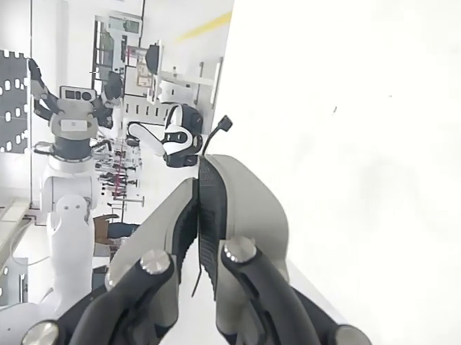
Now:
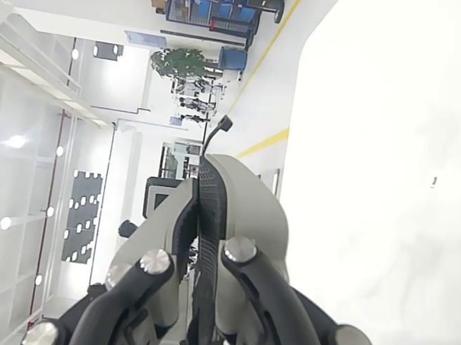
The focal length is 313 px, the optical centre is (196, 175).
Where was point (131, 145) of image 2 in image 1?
[56, 17]
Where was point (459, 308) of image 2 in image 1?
[330, 207]
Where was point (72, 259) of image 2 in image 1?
[7, 149]
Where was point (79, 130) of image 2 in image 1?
out of view
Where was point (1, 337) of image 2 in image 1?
out of view
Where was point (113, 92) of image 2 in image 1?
out of view
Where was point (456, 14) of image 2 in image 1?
out of view
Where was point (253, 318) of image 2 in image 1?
on the gripper
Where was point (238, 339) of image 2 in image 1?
on the gripper
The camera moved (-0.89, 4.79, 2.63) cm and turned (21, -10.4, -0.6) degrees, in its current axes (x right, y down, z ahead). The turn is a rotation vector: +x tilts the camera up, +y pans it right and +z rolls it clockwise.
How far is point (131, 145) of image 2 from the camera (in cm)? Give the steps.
Match in image 1: (56, 17)
Lens distortion: small
Without the rotation = (56, 17) rotated by (-21, 10.4, 0.6) degrees = (131, 147)
Shift in y = 147 - 145 = 2 px, too small to triangulate
Depth by eye: about 790.2 cm
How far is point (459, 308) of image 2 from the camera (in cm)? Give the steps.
Match in image 1: (330, 207)
Lens distortion: small
Without the rotation = (330, 207) rotated by (-21, 10.4, 0.6) degrees = (426, 347)
Shift in y = 347 - 308 = 39 px
Pixels from centre = 347 - 175 = 172 px
Depth = (focal length * move down - pixels from centre * move ahead) / shift = (313 * 4.79 - 172 * 2.63) / 39 = (1499.27 - 452.36) / 39 = 1046.91 / 39 = 26.8 cm
